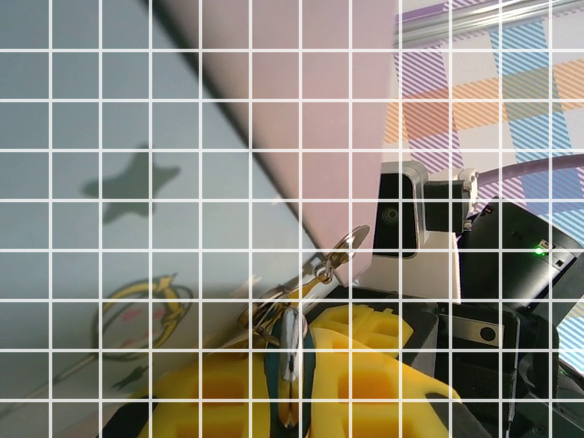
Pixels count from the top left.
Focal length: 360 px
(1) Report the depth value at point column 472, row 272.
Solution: The depth at point column 472, row 272 is 0.217 m.
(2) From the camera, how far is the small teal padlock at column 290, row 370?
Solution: Measured from the camera, the small teal padlock at column 290, row 370 is 0.064 m away.
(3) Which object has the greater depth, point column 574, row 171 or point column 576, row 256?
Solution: Comparing point column 576, row 256 and point column 574, row 171, the more distant object is point column 574, row 171.
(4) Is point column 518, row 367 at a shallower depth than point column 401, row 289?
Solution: No.
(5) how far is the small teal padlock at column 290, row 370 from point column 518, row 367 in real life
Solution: From point column 518, row 367 to the small teal padlock at column 290, row 370 it is 0.205 m.
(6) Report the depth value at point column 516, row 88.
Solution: Point column 516, row 88 lies at roughly 0.652 m from the camera.
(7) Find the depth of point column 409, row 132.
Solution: From the viewpoint of this photo, point column 409, row 132 is 0.688 m away.
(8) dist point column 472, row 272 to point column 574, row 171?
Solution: The 3D distance between point column 472, row 272 and point column 574, row 171 comes to 0.566 m.
